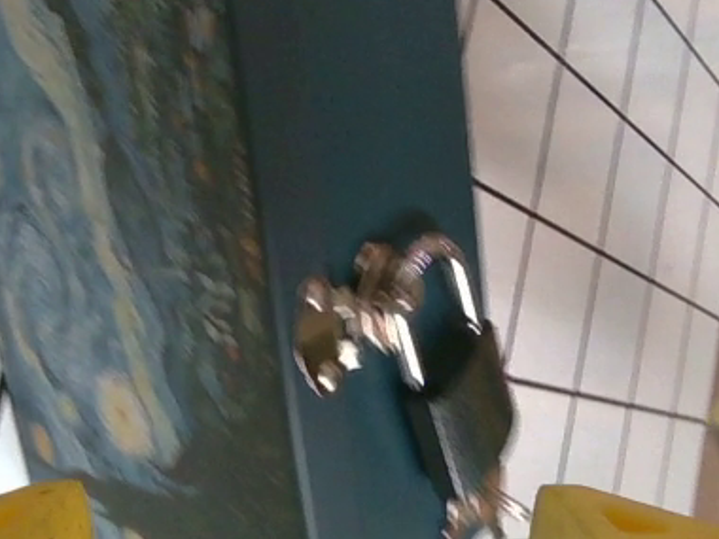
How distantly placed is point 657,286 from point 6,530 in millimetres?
617

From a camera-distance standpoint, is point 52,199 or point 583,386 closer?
point 52,199

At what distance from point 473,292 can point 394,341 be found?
2.9cm

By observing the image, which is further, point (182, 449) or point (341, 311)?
point (182, 449)

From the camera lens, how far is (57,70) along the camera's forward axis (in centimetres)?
15.6

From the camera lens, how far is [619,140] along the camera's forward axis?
1.796 feet

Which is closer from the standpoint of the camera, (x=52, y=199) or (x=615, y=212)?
(x=52, y=199)

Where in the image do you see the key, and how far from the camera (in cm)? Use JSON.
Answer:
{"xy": [470, 509], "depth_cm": 18.1}

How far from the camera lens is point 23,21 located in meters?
0.159

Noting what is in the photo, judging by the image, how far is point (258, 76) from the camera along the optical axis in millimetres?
126

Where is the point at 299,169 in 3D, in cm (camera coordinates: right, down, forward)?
(-1.1, -1.8, 13.5)

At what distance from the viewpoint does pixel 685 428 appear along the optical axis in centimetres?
70.5

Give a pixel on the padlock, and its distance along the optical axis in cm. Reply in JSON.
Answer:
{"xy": [449, 358], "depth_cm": 17.0}

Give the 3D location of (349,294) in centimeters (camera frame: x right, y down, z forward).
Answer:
(-0.2, 0.5, 14.8)

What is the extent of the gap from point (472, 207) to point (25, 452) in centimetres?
15.8

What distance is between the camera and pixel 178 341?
155mm

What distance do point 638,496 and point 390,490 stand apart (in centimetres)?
53.3

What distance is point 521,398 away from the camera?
0.471 m

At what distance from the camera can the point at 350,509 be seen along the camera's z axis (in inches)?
6.01
